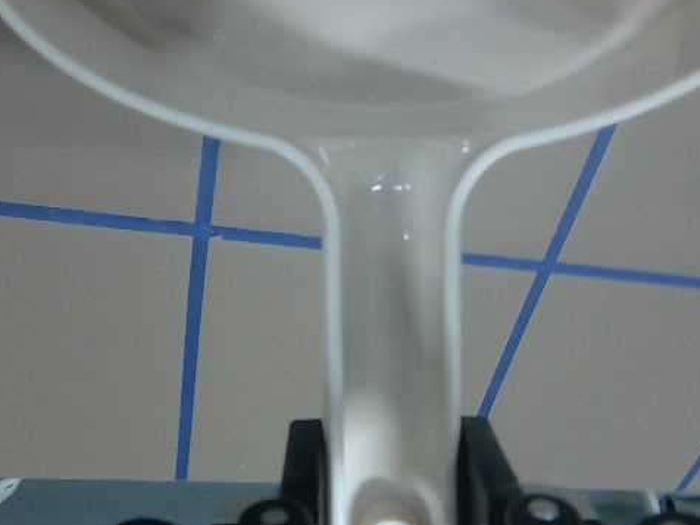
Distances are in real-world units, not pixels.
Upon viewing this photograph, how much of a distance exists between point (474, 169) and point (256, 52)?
3.32 inches

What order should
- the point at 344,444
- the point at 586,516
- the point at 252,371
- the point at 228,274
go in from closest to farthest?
the point at 586,516 → the point at 344,444 → the point at 228,274 → the point at 252,371

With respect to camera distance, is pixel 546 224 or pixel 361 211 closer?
pixel 361 211

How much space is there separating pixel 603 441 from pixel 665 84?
0.512 meters

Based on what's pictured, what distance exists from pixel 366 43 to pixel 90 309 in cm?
31.2

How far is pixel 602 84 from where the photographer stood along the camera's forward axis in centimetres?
18.2

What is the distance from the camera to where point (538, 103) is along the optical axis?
18.6 centimetres

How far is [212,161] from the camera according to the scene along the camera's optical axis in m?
0.400

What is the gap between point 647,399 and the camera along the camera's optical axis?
576 millimetres

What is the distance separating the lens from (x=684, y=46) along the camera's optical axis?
0.173 meters

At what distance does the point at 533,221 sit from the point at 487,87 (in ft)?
0.888

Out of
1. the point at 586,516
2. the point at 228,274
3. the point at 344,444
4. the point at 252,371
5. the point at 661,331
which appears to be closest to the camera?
the point at 586,516

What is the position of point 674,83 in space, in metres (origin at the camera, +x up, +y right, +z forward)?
(0.039, 0.070, 0.150)

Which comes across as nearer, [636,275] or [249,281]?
[249,281]

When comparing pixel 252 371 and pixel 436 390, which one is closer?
pixel 436 390

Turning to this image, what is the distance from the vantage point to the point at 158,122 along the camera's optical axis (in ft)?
1.256

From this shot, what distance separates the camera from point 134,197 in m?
0.405

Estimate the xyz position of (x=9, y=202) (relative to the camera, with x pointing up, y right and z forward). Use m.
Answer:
(0.035, -0.196, 0.396)

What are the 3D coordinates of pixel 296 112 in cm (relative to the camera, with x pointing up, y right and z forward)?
(4.2, -1.5, 19.4)

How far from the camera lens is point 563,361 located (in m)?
0.537

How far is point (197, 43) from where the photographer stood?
19.9 cm

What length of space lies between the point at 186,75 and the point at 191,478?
1.410 ft

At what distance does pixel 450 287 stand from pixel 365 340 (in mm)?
22
